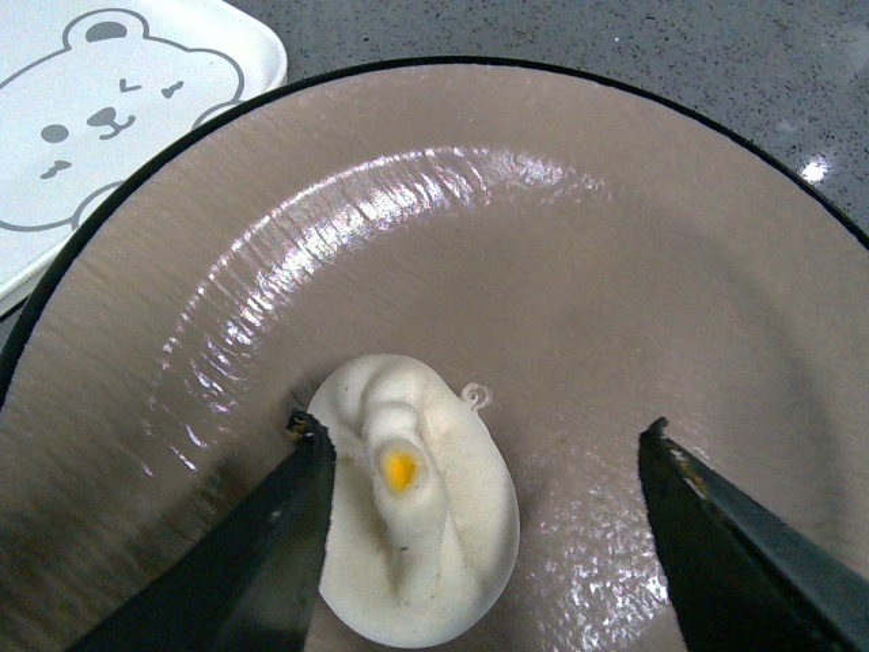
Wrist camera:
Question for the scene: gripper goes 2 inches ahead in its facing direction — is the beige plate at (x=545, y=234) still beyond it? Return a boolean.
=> True
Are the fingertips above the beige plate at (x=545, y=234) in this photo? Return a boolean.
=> False.
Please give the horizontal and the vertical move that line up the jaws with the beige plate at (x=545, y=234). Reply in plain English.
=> 1.0 inches to the right and 0.5 inches up, then it's aligned.
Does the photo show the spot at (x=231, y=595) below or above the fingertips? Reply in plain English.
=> The spot at (x=231, y=595) appears below the fingertips in the photo.
